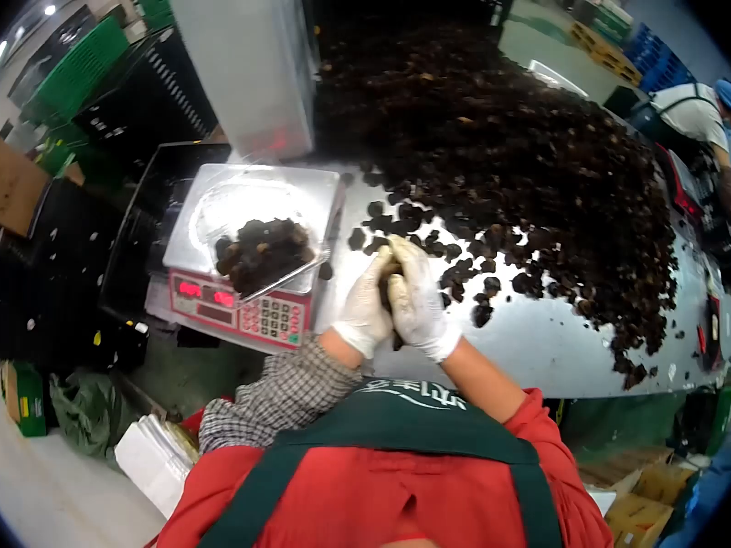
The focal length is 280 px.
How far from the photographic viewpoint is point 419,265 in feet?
1.05

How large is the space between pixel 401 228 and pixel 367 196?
3.97 inches

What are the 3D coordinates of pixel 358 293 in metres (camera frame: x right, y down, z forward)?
(-0.008, 0.022, 0.309)

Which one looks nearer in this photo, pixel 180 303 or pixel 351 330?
pixel 351 330

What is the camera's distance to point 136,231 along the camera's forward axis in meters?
0.70

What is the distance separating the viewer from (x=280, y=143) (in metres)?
0.51

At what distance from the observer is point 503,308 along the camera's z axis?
0.50 m

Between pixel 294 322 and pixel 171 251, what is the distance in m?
0.27

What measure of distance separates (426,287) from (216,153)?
822mm

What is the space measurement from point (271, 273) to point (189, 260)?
0.17 meters

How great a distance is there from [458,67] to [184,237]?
700 mm

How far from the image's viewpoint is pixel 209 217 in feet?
1.41

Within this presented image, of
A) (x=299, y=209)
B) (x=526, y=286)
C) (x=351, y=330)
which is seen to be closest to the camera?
(x=351, y=330)

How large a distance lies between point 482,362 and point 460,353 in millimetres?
32

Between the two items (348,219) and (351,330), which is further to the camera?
(348,219)

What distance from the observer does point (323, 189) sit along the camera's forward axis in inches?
17.61

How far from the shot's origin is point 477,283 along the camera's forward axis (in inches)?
20.40

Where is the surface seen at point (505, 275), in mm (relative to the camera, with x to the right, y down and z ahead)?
(284, 3, 518)

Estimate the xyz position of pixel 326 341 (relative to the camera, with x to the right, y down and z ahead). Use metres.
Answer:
(-0.044, 0.078, 0.313)

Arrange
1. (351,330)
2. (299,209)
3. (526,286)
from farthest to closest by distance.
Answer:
(526,286) → (299,209) → (351,330)

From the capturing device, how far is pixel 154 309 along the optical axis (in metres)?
0.75

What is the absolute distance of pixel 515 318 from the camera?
0.49 meters

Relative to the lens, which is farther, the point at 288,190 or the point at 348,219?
the point at 348,219
